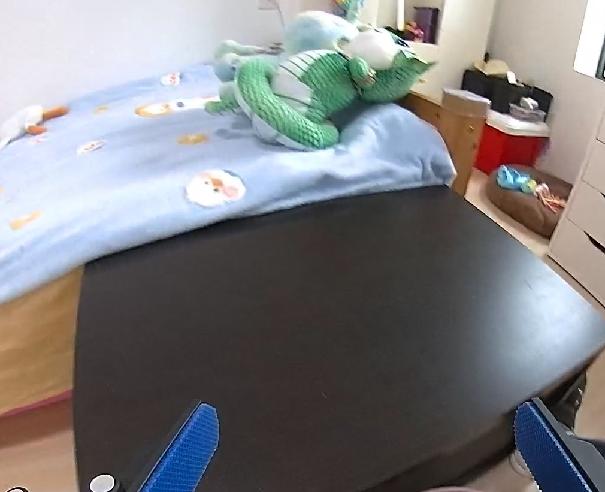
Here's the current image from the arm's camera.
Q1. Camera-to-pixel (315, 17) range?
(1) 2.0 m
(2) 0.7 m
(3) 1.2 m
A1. 2

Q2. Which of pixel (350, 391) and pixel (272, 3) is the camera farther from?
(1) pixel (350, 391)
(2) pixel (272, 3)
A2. 2

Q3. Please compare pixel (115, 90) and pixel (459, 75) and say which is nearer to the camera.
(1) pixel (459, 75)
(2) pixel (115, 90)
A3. 2

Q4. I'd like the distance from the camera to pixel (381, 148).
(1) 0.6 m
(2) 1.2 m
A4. 1

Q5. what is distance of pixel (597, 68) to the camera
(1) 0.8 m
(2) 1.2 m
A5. 2

